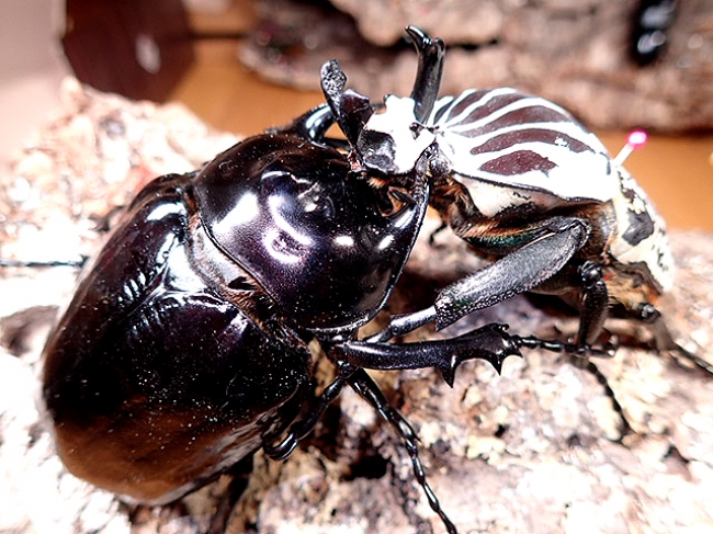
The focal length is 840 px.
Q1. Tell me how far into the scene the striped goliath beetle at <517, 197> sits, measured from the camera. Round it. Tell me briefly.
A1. The striped goliath beetle at <517, 197> lies at roughly 0.15 m from the camera.

